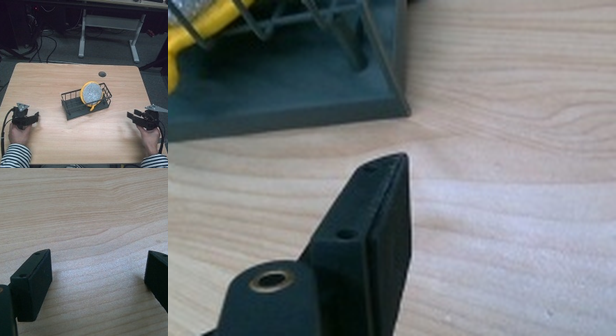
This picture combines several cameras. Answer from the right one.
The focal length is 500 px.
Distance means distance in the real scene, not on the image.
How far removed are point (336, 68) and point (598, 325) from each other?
0.154m

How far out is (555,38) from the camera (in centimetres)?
22.1

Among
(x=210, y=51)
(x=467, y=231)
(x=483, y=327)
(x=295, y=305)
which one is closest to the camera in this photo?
(x=295, y=305)

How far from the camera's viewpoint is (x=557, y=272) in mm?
158

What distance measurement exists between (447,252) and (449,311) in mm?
22

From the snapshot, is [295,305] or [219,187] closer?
[295,305]

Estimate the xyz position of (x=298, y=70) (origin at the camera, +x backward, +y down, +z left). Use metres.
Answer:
(-0.239, -0.044, 0.041)

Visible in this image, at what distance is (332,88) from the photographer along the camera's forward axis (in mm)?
227

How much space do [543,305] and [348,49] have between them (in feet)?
0.429

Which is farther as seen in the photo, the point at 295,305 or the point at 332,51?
the point at 332,51

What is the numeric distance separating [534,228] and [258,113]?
0.137 m

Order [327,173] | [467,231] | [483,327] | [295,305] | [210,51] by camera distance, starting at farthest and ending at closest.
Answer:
[210,51] → [327,173] → [467,231] → [483,327] → [295,305]

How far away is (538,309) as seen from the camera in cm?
15.3

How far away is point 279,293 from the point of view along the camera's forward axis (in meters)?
0.070

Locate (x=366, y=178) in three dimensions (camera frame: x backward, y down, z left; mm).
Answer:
(-99, 2, 4)

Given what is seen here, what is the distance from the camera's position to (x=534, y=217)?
0.565 ft

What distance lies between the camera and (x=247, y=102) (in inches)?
9.60

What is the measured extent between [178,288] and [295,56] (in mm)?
111

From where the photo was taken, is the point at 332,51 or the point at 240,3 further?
the point at 332,51

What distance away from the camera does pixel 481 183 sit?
0.189 m

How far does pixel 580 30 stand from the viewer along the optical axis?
0.715 ft

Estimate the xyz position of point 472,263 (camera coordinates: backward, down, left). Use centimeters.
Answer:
(-17.1, 3.3, -2.8)
